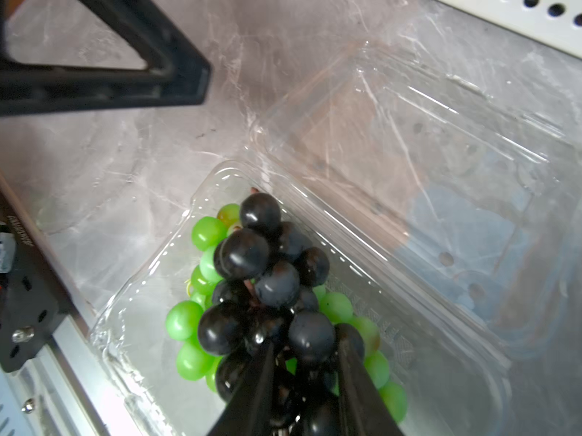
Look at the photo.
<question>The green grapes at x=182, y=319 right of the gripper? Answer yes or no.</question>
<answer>no</answer>
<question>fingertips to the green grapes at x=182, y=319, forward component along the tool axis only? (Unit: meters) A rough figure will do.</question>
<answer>0.04</answer>
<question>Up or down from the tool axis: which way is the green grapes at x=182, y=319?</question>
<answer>down</answer>
